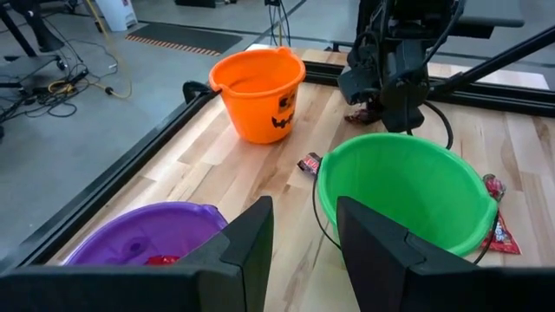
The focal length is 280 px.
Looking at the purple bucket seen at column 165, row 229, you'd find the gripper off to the right in this shot.
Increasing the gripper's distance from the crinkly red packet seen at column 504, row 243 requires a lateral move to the left.
